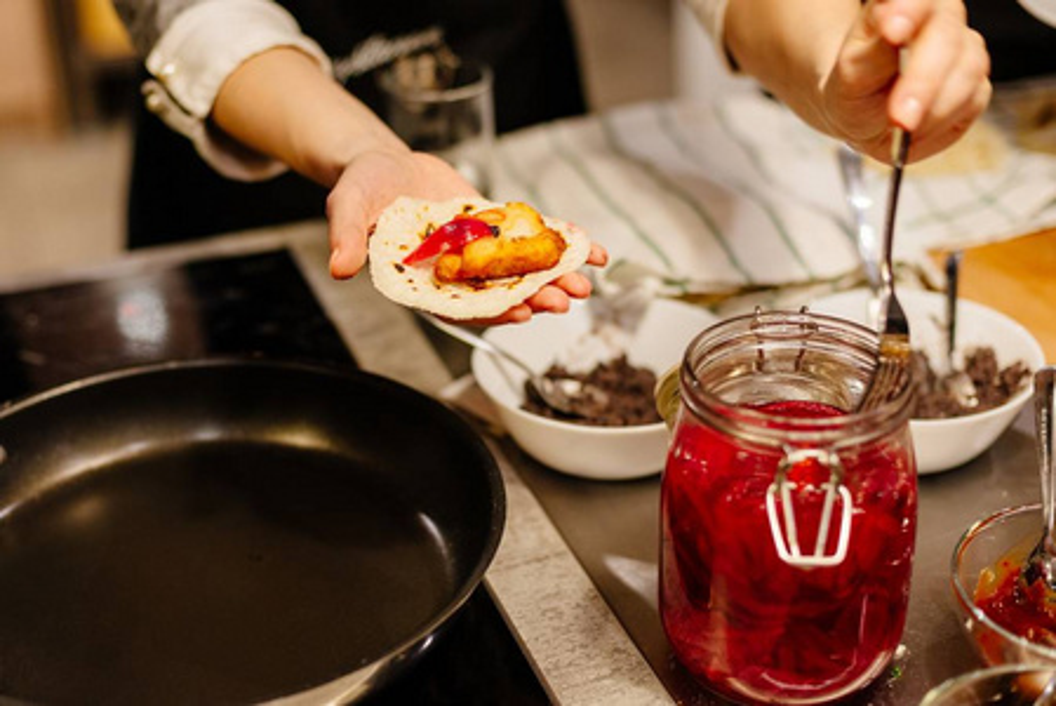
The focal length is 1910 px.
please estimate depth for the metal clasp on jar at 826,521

80.0 centimeters

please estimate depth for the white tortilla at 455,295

101.3 centimeters

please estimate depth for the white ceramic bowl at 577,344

110.8 centimeters

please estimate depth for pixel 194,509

102.5 centimeters

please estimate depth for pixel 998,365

105.5 centimeters

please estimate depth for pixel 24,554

99.1 centimeters

